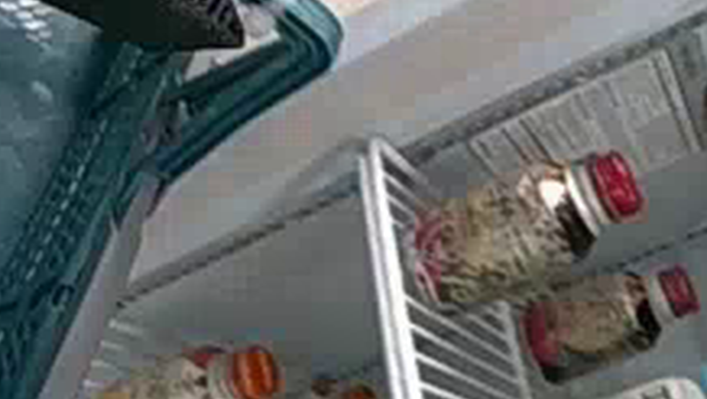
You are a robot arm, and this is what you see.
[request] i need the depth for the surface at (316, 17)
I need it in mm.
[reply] 208 mm.
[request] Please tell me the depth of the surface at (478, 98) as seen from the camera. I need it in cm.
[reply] 43 cm.
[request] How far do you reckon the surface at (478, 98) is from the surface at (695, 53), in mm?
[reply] 140 mm.
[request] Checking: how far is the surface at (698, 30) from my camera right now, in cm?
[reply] 39 cm.
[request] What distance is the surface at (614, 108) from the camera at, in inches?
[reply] 18 in.
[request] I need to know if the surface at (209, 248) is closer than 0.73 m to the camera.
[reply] Yep.
